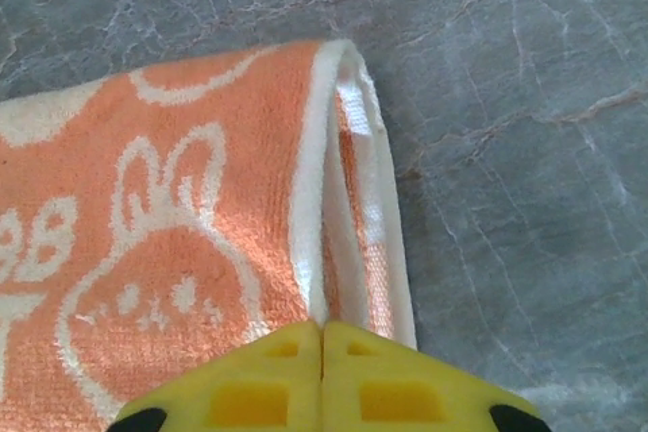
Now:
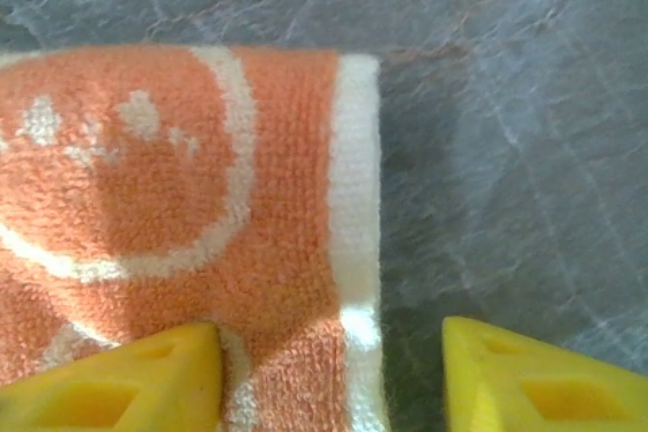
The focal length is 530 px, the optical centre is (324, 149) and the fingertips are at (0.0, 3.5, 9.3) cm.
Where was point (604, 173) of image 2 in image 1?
[508, 256]
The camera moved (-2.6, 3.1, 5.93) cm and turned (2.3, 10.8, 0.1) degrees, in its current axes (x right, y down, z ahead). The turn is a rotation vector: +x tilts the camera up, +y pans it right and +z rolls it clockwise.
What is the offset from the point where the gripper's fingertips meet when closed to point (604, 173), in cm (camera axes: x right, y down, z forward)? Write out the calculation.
In image 1: (508, 256)
Lens distortion: small
With the camera's turn undone = (508, 256) rotated by (-2.3, -10.8, -0.1) degrees = (403, 273)
Shift in x = 403 - 604 = -201 px
Pixels from centre = 403 - 324 = 79 px
Depth = (focal length * move right - pixels from centre * move ahead) / shift = (530 * (-2.6) - 79 * 5.93) / (-201) = (-1378 - 468.47) / (-201) = -1846.47 / (-201) = 9.2 cm
Right of the camera = (x - centre x) * depth / focal length = (604 - 324) * 9.2 / 530 = 4.9 cm
Down from the camera = (y - centre y) * depth / focal length = (173 - 149) * 9.2 / 530 = 0.4 cm
Offset = (right, down, depth) - fingertips = (4.9, 0.4, 9.2) - (0.0, 3.5, 9.3) = (4.9, -3.1, -0.1) cm
Is that point where the fingertips would close? no
